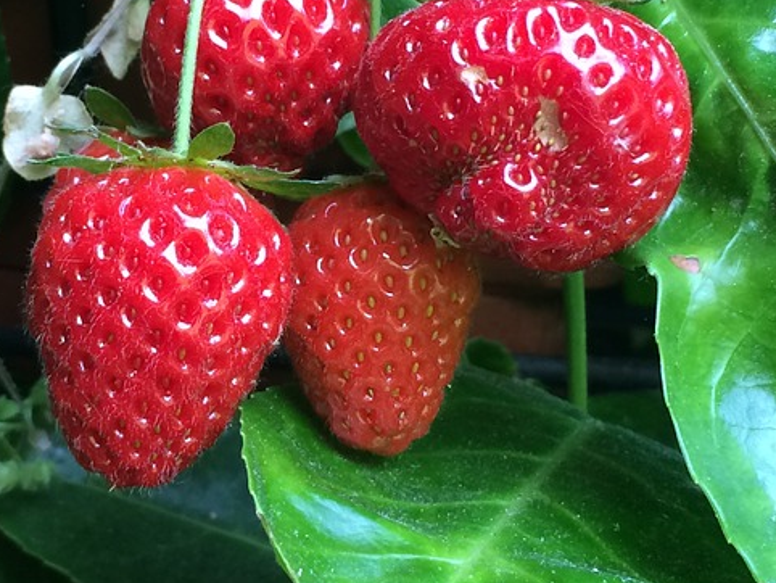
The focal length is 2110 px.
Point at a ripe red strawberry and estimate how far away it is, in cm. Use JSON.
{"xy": [528, 123], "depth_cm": 22.7}
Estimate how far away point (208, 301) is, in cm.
23.2
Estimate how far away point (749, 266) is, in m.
0.26
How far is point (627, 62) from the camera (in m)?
0.23
